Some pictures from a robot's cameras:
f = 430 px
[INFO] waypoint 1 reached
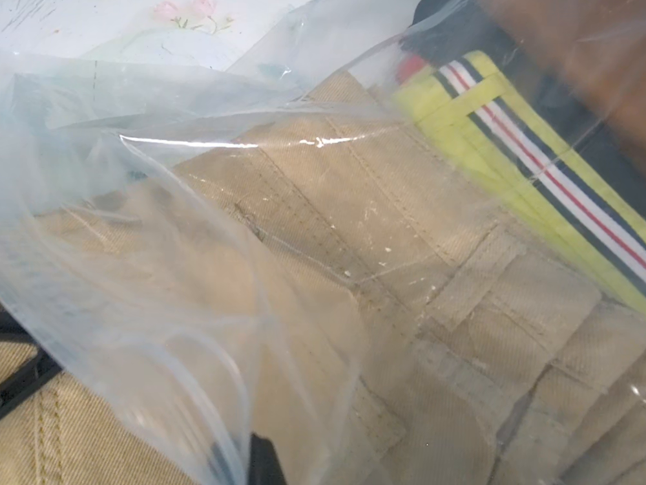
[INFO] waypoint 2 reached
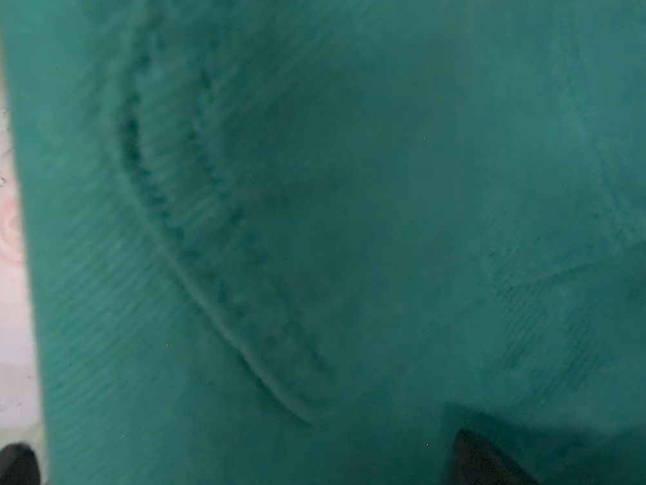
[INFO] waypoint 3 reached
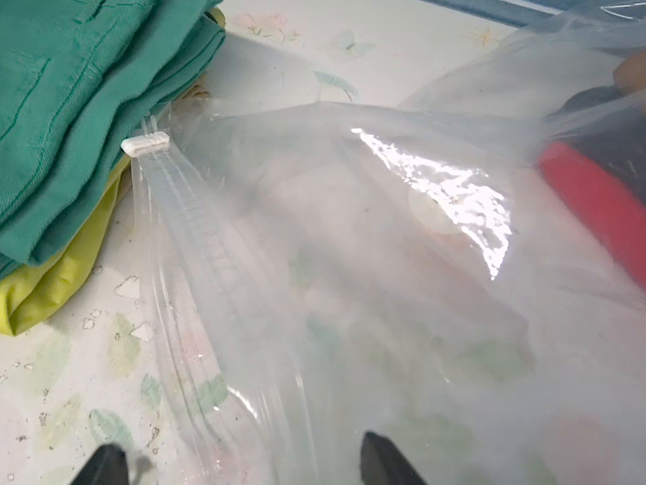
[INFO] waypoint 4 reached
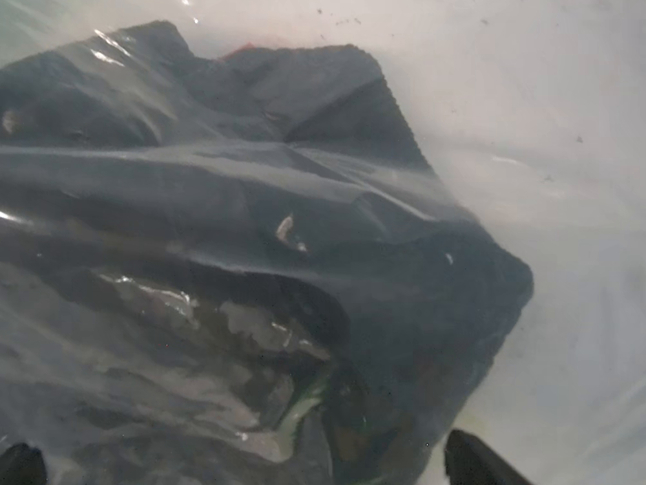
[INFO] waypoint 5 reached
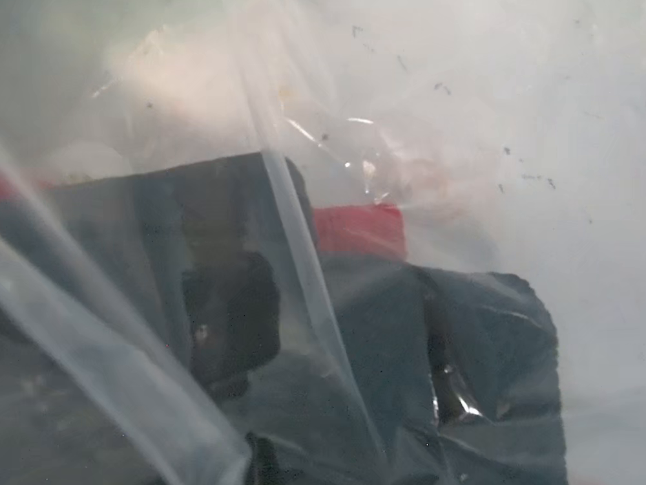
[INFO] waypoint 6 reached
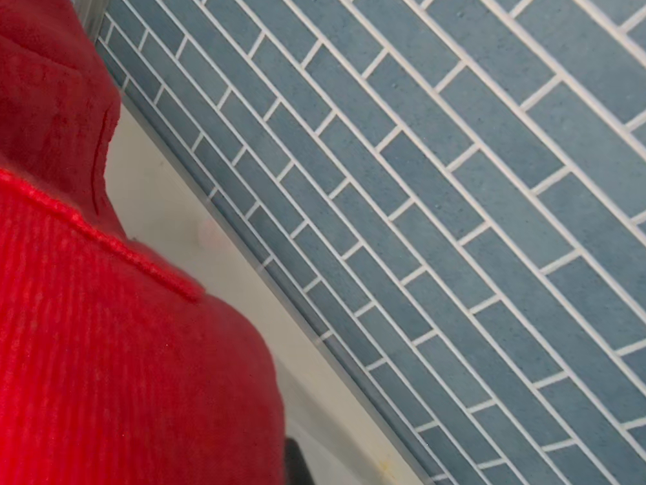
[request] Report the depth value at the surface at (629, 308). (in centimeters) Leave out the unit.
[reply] 46.9
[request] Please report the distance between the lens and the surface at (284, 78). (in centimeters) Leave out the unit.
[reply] 52.8
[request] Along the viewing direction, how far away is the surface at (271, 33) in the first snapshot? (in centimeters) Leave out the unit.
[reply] 39.3
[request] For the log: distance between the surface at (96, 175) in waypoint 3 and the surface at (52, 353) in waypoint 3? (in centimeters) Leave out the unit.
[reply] 12.5
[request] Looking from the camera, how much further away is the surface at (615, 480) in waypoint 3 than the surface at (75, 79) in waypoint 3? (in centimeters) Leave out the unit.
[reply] 5.6
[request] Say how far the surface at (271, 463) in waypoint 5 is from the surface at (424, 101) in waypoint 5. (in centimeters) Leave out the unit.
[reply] 20.8
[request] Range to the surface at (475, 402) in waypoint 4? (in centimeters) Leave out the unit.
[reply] 25.4
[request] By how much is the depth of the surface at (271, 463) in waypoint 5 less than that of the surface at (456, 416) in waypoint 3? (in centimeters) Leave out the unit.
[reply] 22.8
